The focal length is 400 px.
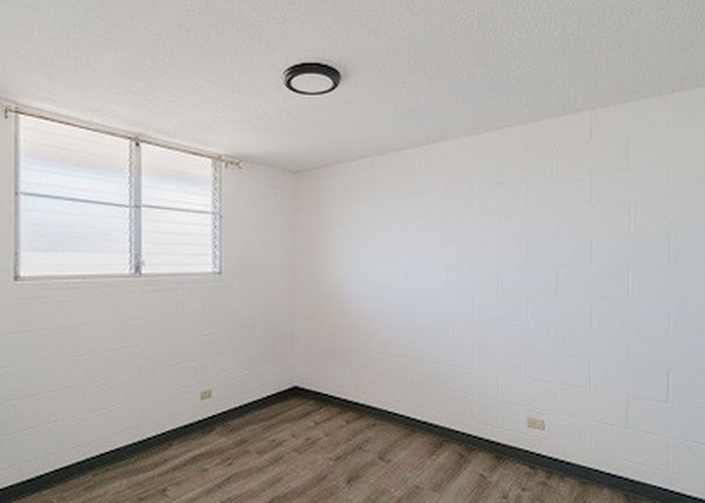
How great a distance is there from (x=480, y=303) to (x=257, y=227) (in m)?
2.26

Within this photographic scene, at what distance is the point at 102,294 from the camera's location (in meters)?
2.78

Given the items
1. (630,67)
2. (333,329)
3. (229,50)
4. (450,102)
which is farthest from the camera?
(333,329)

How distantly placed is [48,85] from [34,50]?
0.41 m

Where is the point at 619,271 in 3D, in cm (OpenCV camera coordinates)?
(171, 13, 271)

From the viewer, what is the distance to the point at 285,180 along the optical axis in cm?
437

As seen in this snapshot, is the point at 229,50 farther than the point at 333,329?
No

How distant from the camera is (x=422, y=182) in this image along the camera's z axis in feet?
11.7

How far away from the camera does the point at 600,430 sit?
109 inches

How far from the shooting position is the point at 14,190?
2.35 metres

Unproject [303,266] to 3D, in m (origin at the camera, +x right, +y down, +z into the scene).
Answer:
(-0.59, 0.17, 4.41)

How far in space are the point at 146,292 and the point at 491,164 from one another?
9.59 feet

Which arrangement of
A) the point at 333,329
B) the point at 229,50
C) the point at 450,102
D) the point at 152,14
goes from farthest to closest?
the point at 333,329
the point at 450,102
the point at 229,50
the point at 152,14

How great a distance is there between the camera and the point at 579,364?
9.32 ft

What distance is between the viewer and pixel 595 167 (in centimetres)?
280

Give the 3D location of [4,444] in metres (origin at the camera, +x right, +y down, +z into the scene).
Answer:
(-2.15, 1.18, 2.27)

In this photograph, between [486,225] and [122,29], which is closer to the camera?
[122,29]

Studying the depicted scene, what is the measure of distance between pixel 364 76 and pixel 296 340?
10.1 feet

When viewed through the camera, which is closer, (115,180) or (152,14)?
(152,14)

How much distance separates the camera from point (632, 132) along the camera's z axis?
2676 mm

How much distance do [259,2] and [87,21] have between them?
0.76 meters

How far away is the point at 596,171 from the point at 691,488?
6.51ft

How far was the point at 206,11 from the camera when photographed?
5.16 ft
